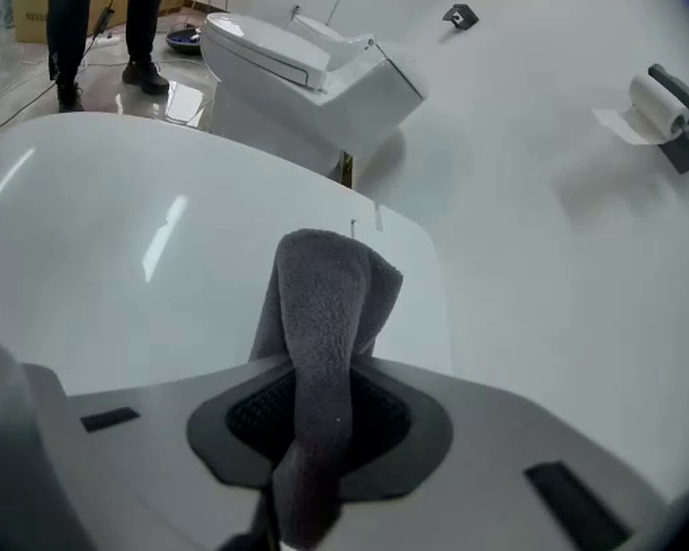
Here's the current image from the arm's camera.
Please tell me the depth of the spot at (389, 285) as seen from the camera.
12.0cm
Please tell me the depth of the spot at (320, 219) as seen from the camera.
19.8cm
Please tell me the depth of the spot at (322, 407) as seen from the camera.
8.2cm
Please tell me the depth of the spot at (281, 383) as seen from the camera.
7.9cm
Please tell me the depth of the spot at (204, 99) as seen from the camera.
58.4cm
